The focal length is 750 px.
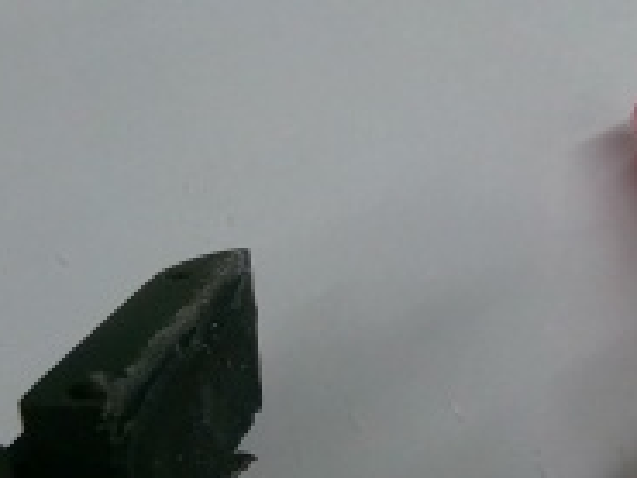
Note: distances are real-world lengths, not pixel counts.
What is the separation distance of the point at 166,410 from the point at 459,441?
0.311 feet

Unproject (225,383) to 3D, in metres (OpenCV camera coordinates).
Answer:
(-0.010, 0.017, 0.090)

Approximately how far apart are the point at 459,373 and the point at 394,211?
4.9 cm

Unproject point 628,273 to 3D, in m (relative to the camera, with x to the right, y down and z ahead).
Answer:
(0.077, 0.009, 0.176)

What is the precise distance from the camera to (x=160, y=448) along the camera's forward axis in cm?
7.6

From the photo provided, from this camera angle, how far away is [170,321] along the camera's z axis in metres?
0.08

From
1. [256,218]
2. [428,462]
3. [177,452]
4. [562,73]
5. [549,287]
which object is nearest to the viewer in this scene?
[177,452]

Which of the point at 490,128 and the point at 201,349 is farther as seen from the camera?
the point at 490,128

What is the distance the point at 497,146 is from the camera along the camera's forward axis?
0.20 m

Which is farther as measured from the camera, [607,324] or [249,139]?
[249,139]

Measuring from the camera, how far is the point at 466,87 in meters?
0.22

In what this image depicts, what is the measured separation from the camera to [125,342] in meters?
0.08

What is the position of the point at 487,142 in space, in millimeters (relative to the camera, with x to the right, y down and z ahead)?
(48, -27, 207)

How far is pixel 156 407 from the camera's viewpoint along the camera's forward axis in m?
0.07

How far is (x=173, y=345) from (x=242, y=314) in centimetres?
1.7

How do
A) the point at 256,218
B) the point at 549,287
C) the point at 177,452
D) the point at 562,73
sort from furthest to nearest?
1. the point at 562,73
2. the point at 256,218
3. the point at 549,287
4. the point at 177,452

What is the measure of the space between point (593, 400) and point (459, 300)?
39 mm

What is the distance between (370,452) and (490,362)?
34 millimetres

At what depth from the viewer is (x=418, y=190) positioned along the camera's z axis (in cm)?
19.8

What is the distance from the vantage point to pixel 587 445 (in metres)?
0.15

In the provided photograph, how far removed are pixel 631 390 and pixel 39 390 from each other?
129 millimetres

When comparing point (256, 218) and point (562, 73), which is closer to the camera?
point (256, 218)

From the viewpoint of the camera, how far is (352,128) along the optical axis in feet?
0.70
